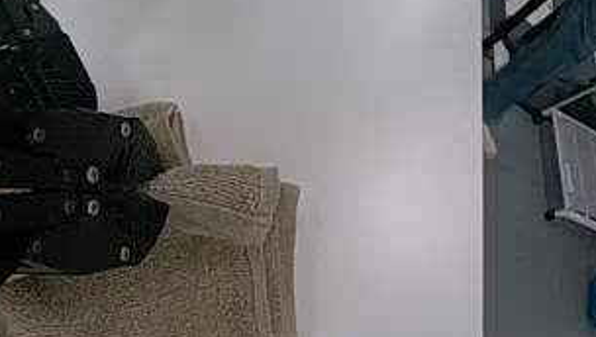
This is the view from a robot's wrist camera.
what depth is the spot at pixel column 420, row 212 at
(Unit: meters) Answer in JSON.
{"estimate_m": 0.388}
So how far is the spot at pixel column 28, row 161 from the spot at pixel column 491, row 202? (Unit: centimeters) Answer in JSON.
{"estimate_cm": 174.6}
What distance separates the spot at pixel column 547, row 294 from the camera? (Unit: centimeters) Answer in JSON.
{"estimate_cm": 156.6}
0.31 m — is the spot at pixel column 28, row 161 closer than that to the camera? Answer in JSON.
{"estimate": true}
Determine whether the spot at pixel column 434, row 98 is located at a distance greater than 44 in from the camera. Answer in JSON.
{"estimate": false}
